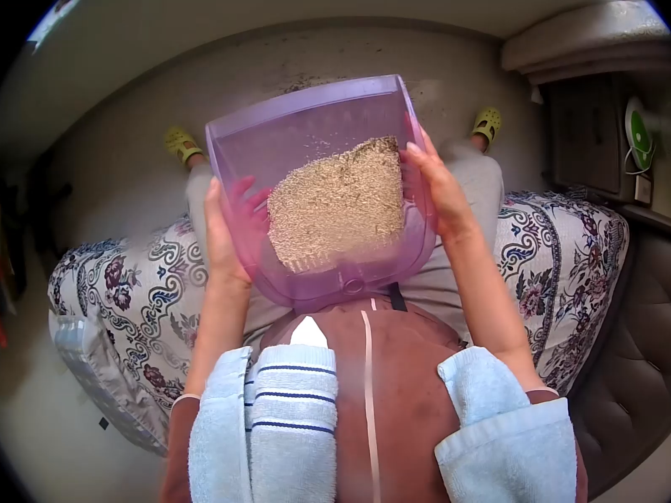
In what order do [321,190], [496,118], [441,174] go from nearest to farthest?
1. [441,174]
2. [321,190]
3. [496,118]

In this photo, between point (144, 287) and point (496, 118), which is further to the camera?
point (496, 118)

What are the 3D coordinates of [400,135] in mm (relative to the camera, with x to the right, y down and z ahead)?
(84, -157, 314)

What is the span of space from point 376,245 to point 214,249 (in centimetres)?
20.5

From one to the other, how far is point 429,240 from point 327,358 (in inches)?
7.79

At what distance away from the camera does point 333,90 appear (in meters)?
0.281

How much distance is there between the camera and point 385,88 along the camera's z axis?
0.925ft

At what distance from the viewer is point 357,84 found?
0.920ft

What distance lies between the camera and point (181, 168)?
68.7cm

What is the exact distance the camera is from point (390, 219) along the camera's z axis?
1.096 feet

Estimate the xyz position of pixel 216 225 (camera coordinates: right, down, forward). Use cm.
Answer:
(-13.0, -2.9, 26.1)

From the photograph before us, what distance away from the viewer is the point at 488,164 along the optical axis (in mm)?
410

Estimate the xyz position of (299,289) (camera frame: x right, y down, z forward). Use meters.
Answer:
(-0.056, 0.058, 0.389)

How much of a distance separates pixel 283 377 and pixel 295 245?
218mm

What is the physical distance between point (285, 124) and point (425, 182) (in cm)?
18.2

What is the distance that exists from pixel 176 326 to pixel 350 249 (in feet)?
1.420

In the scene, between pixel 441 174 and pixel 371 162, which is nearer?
pixel 441 174

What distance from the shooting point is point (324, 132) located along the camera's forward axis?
30.2cm

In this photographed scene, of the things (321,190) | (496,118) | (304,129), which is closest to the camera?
(304,129)

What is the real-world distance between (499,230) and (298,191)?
41.5cm

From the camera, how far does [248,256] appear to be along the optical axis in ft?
0.928

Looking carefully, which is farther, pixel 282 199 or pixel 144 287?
pixel 144 287

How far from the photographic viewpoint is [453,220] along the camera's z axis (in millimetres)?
268
